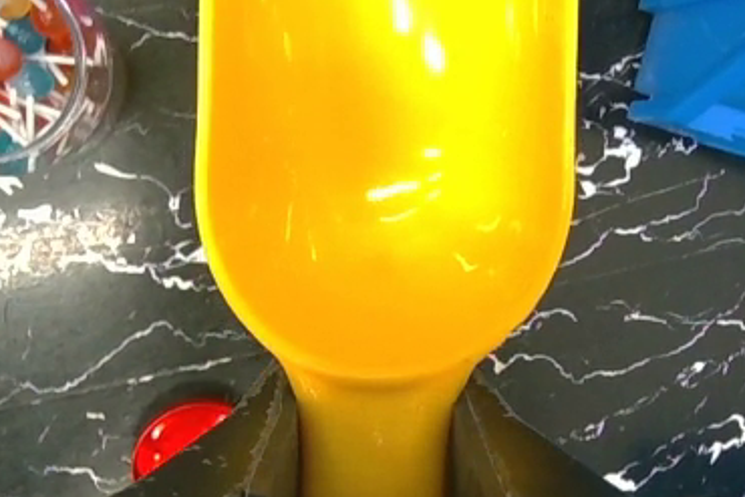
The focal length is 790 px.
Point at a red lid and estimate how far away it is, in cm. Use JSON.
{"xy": [178, 427], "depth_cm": 38.1}
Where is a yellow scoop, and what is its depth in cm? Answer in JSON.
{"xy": [387, 45], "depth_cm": 11.0}
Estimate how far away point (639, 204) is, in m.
0.432
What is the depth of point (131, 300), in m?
0.372
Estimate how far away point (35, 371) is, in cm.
36.7
